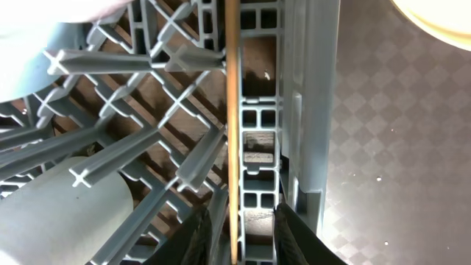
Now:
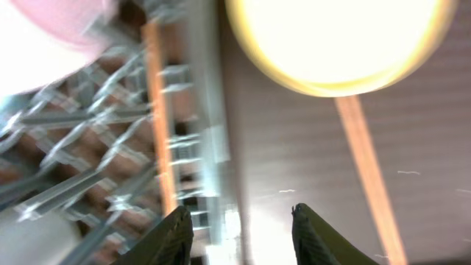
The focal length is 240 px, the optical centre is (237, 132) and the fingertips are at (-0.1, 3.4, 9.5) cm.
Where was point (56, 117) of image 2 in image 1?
[115, 58]
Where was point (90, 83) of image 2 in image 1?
[154, 19]
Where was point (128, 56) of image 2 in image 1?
out of view
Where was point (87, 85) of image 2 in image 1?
[151, 22]
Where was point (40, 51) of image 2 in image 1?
out of view
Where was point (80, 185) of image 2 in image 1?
[139, 145]
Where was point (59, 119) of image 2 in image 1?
[118, 62]
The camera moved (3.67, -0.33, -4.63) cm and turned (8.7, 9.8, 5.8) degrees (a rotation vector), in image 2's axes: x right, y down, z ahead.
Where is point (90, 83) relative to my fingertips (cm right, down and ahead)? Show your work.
Match in image 1: (154, 19)
Lens distortion: small
Without the rotation = (154, 19) rotated by (-8.7, -9.8, -5.8) degrees = (101, 65)
Parallax in y = 65 − 83 = -18 px
Pixels from centre = 65 − 132 = -67 px
Depth = (focal length × move down − pixels from centre × move ahead) ÷ parallax = (240 × (-0.33) − (-67) × (-4.63)) ÷ (-18) = (-79.2 − 310.21) ÷ (-18) = -389.41 ÷ (-18) = 21.6 cm
Right of the camera = (x − centre x) × depth ÷ focal length = (90 − 237) × 21.6 ÷ 240 = -13.2 cm
Down from the camera = (y − centre y) × depth ÷ focal length = (83 − 132) × 21.6 ÷ 240 = -4.4 cm
From the fingertips = (right, down, depth) − fingertips = (-13.2, -4.4, 21.6) − (-0.1, 3.4, 9.5) = (-13.1, -7.8, 12.1) cm
Between the fingers? no
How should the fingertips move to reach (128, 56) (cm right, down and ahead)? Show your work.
Match in image 1: out of view, so can't triangulate
Depth by eye ≈ 20.6 cm
Right of the camera = (x − centre x) × depth ÷ focal length = (128 − 237) × 20.6 ÷ 240 = -9.4 cm
Down from the camera = (y − centre y) × depth ÷ focal length = (56 − 132) × 20.6 ÷ 240 = -6.5 cm
From the fingertips = (right, down, depth) − fingertips = (-9.4, -6.5, 20.6) − (-0.1, 3.4, 9.5) = (-9.3, -9.9, 11.1) cm
Between the fingers? no
